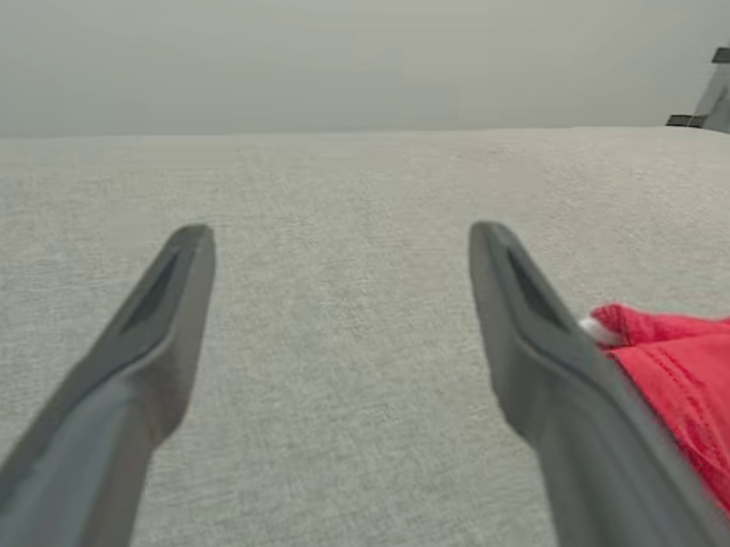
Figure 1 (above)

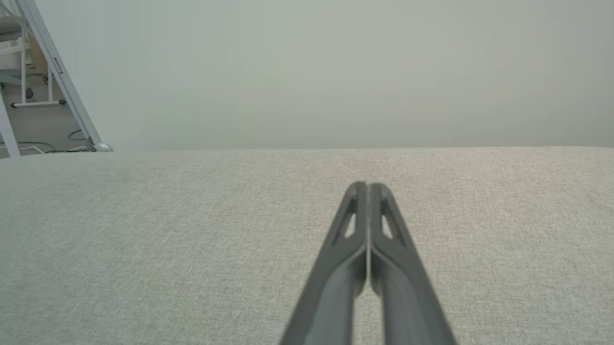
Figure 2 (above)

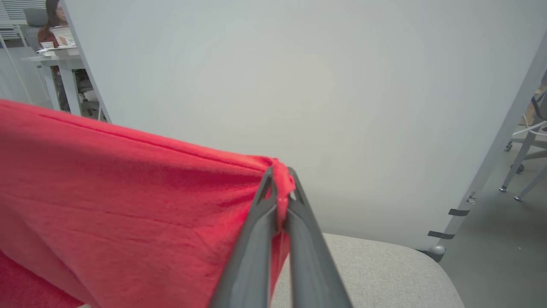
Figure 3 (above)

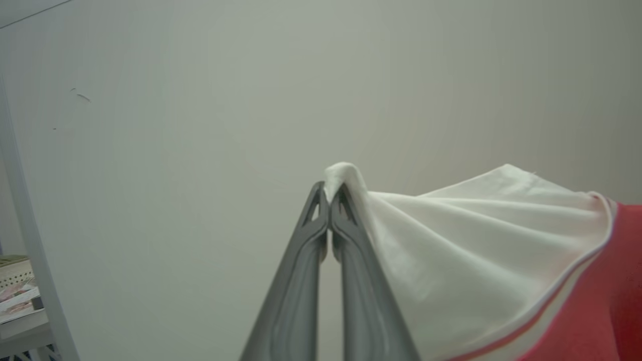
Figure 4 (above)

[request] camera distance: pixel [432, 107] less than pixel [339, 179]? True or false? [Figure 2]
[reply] false
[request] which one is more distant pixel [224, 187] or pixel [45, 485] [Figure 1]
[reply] pixel [224, 187]
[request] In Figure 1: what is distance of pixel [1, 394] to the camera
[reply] roughly 224 mm
